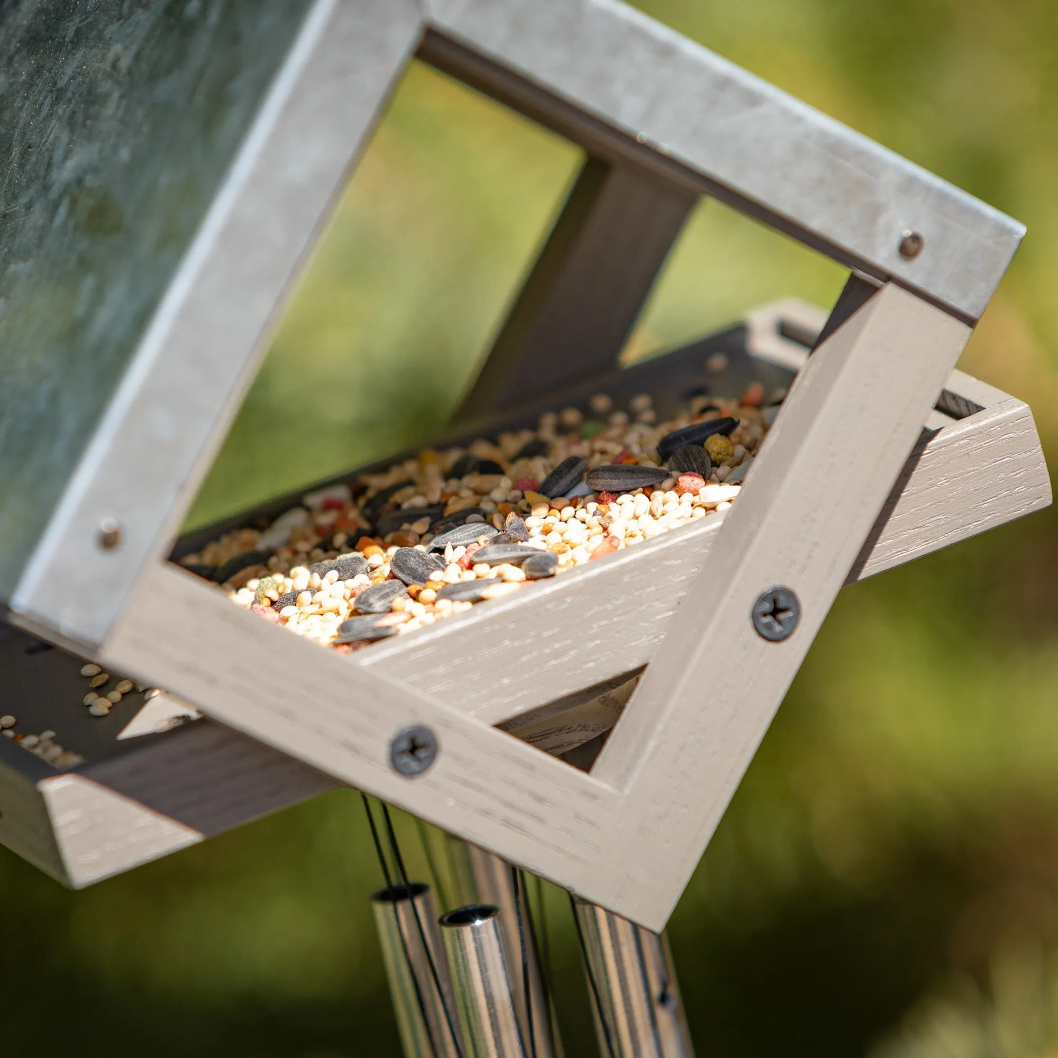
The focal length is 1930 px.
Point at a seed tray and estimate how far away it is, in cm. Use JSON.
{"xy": [628, 580], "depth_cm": 26.0}
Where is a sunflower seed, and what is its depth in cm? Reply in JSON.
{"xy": [694, 435], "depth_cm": 30.4}
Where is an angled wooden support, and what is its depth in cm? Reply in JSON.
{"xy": [751, 559], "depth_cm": 25.7}
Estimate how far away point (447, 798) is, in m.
0.249
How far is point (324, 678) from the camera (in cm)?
23.9
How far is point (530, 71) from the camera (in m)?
0.229
